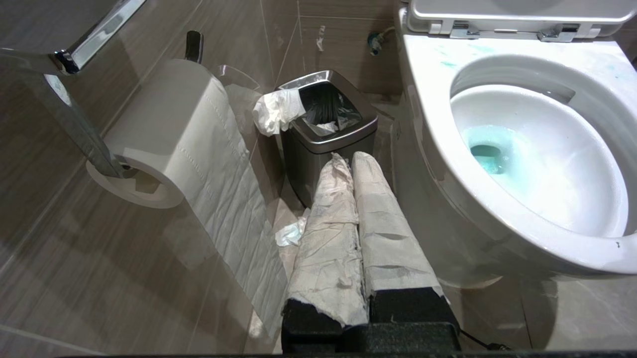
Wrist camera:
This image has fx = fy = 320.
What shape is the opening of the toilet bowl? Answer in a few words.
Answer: A rounded oval
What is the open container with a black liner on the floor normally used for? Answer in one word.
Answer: Rubbish
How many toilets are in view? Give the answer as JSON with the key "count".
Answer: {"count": 1}
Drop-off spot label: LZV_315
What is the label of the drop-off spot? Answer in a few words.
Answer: LZV_315
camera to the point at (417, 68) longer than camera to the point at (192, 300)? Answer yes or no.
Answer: Yes
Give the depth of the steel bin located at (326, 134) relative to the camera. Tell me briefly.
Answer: Looks like 67 centimetres.
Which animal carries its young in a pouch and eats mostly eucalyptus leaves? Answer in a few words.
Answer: The koala
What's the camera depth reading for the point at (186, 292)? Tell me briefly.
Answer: Somewhere near 43 centimetres.
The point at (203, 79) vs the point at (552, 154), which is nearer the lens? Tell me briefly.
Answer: The closer one is the point at (203, 79).
